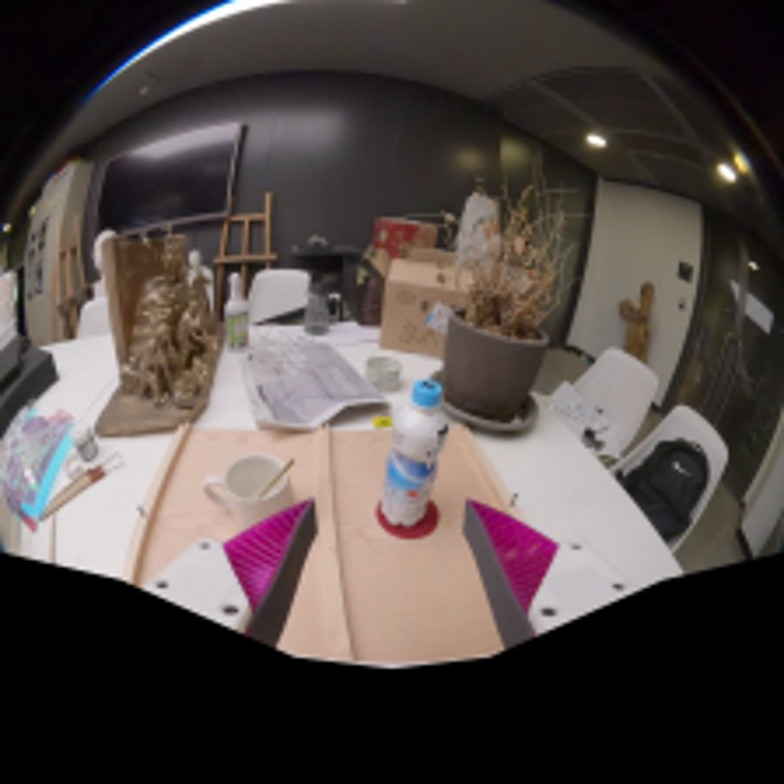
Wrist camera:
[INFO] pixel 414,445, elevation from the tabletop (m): 0.144
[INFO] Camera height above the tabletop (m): 0.346
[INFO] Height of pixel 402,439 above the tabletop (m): 0.144
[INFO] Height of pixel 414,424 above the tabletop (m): 0.164
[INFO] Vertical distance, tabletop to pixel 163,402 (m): 0.025
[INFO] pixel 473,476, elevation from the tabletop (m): 0.000
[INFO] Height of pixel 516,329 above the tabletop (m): 0.208
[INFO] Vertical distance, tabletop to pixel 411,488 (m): 0.081
